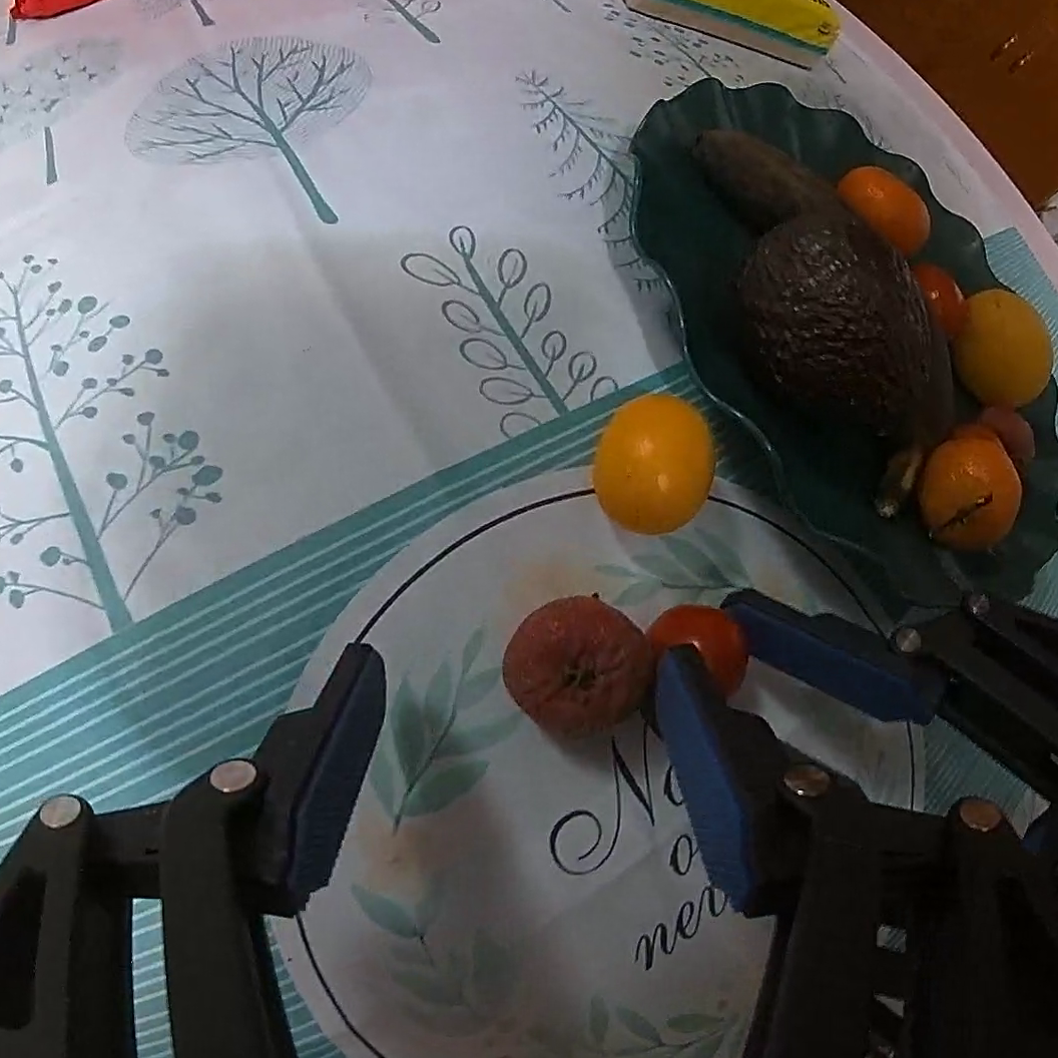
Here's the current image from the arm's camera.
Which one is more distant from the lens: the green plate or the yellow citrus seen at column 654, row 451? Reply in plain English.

Of the green plate and the yellow citrus seen at column 654, row 451, the camera is farther from the green plate.

